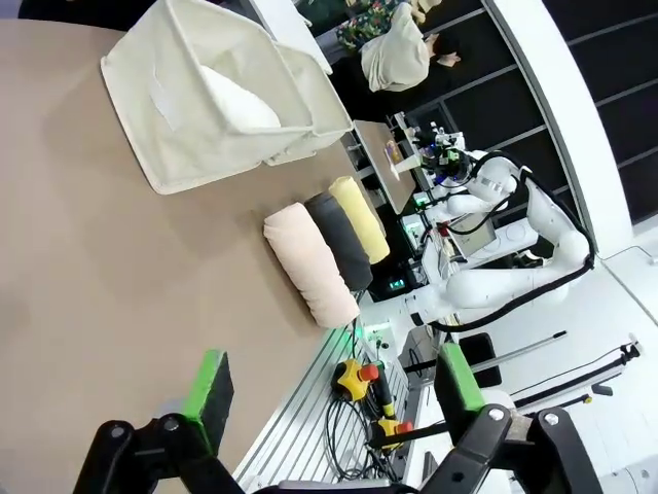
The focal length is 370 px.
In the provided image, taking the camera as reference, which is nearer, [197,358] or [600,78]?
[197,358]

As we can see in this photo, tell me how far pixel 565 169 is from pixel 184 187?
180.61 inches

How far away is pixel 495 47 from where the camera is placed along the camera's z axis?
3689 millimetres

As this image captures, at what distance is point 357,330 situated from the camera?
106.6cm

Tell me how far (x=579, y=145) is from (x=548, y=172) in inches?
21.87

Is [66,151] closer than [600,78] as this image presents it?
Yes

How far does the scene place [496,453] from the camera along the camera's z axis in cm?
8.3

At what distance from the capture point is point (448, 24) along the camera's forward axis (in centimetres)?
377.0

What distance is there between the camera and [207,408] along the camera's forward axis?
103mm

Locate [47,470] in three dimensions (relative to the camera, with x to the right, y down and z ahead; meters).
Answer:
(-0.210, 0.162, 0.186)

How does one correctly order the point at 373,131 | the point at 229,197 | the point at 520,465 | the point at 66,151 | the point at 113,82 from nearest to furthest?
the point at 520,465 → the point at 66,151 → the point at 113,82 → the point at 229,197 → the point at 373,131

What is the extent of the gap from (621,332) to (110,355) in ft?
11.326

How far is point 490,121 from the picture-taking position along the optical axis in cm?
402.6

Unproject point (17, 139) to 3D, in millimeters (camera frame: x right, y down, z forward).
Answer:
(-299, -109, 258)

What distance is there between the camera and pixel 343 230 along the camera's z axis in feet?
2.329

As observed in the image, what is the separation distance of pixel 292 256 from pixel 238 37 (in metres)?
0.383

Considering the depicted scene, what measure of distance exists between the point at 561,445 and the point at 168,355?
1.154 ft

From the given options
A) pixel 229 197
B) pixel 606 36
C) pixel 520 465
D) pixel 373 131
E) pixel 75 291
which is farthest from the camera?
pixel 606 36

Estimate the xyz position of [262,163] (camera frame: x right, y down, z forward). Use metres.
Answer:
(-0.122, -0.166, 0.670)

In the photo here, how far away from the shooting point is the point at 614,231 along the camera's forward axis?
351.2 centimetres

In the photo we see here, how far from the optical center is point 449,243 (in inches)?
118.69

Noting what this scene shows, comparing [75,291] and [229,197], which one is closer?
[75,291]

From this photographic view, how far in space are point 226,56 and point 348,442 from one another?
85.5cm
